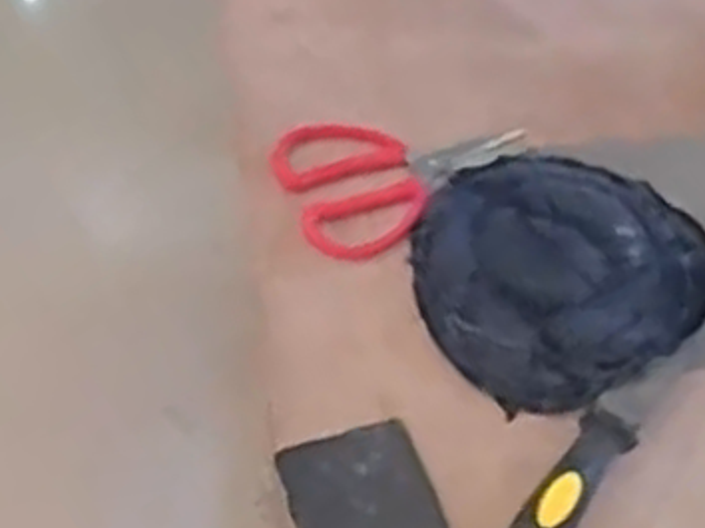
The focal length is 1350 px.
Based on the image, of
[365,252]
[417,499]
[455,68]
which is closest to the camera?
[417,499]

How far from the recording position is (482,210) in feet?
2.70

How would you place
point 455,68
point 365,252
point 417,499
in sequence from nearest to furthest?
1. point 417,499
2. point 365,252
3. point 455,68

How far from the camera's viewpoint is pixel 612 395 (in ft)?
2.45

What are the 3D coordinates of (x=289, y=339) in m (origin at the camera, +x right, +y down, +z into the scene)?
(-0.036, 0.043, 0.774)

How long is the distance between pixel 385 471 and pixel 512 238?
0.17 m

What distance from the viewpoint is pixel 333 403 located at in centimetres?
75.5

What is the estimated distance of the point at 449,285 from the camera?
0.78 meters

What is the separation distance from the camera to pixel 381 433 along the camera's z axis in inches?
29.21

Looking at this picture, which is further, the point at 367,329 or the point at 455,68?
the point at 455,68

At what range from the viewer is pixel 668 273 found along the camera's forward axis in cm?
79.6

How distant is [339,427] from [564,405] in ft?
0.41

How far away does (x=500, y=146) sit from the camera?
87.2 cm

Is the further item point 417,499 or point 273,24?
point 273,24

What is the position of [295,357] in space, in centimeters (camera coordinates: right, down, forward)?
(-3.2, 5.3, 76.8)

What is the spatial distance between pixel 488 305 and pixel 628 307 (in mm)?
80

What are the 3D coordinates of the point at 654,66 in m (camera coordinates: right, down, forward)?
(0.197, -0.128, 0.908)

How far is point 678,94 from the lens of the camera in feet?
2.93

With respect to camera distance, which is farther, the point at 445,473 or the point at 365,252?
the point at 365,252

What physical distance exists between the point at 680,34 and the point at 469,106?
0.505ft

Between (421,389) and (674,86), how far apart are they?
0.938 ft

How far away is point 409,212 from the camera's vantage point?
0.84m

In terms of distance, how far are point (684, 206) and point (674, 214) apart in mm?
28
